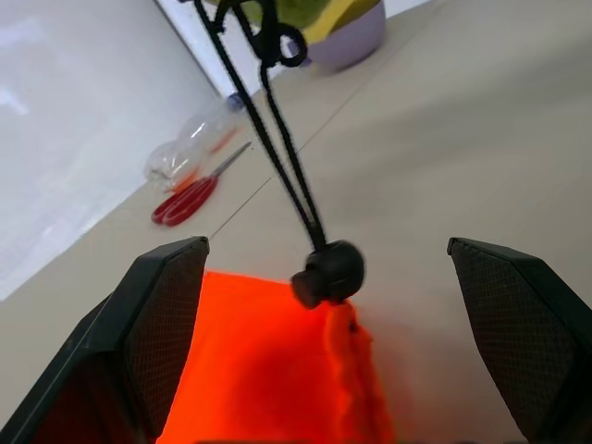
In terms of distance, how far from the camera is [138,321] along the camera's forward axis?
0.061m

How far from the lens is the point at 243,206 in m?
0.352

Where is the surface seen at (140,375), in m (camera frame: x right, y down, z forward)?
(-0.027, 0.026, 0.062)

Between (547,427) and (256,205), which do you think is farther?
(256,205)

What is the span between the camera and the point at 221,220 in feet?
1.170

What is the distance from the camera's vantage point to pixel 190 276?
0.088 meters

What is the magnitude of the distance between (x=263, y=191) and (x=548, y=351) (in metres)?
0.306

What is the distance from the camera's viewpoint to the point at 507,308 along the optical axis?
0.248 feet

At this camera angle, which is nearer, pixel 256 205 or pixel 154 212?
pixel 256 205

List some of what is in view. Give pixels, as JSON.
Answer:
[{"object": "round cord stopper", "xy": [328, 274]}]

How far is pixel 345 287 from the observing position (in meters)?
0.097

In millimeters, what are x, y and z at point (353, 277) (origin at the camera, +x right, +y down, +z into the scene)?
(15, 14, 97)

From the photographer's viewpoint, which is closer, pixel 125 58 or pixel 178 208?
pixel 178 208

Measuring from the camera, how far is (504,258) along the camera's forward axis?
77 millimetres

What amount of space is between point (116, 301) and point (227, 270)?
8.11 inches

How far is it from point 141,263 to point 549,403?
8.0 centimetres

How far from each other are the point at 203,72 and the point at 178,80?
0.238 feet

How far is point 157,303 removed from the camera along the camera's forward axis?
0.068 metres
